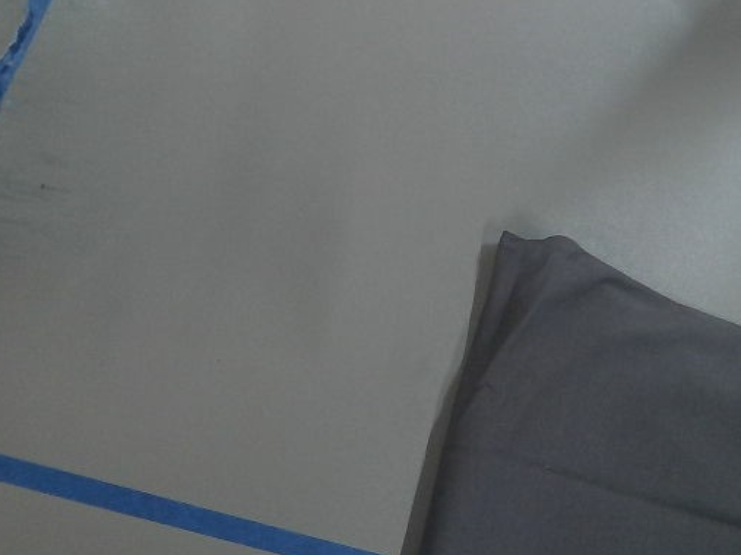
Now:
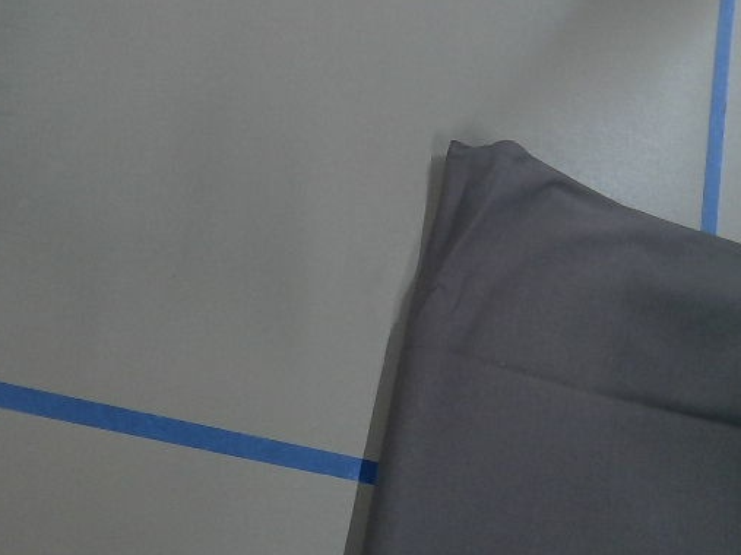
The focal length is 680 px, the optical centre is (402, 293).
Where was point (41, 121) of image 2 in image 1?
[97, 199]
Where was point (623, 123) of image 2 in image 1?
[679, 215]
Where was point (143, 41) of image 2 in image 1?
[202, 120]
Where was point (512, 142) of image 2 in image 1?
[565, 237]
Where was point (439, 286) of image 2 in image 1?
[485, 381]
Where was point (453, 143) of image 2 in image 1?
[505, 235]
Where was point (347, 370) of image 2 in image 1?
[387, 466]
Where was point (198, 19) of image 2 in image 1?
[256, 99]
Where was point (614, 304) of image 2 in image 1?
[664, 405]
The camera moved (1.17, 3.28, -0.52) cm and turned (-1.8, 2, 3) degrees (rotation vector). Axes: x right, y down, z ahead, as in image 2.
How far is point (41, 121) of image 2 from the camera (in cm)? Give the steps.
In image 1: (97, 199)
Lens distortion: small
Without the rotation = (97, 199) rotated by (1.8, -2, -3) degrees = (61, 192)
Shift in y = 192 − 121 = 71 px
Pixels from centre = 192 − 293 = -101 px
Depth = (focal length × move down − pixels from centre × move ahead) / shift = (680 × 3.28 − (-101) × (-0.52)) / 71 = (2230.4 − 52.52) / 71 = 2177.88 / 71 = 30.7 cm
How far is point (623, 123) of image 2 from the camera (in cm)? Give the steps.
In image 1: (679, 215)
Lens distortion: small
Without the rotation = (679, 215) rotated by (1.8, -2, -3) degrees = (648, 181)
Shift in y = 181 − 123 = 58 px
Pixels from centre = 181 − 293 = -112 px
Depth = (focal length × move down − pixels from centre × move ahead) / shift = (680 × 3.28 − (-112) × (-0.52)) / 58 = (2230.4 − 58.24) / 58 = 2172.16 / 58 = 37.5 cm
